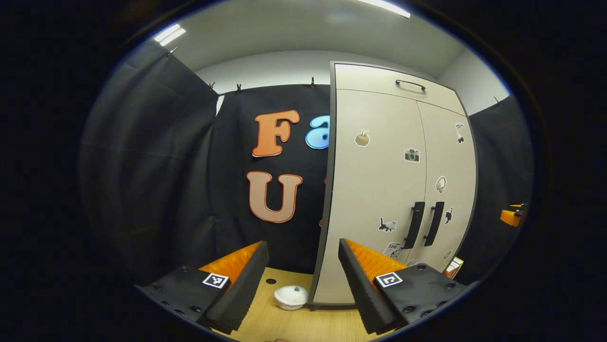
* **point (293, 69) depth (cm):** 105.9
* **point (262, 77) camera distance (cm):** 107.2
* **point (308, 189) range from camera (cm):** 82.5
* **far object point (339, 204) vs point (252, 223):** point (252, 223)
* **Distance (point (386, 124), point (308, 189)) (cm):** 55.2
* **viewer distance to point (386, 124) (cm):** 41.0
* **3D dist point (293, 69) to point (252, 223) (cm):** 144.0
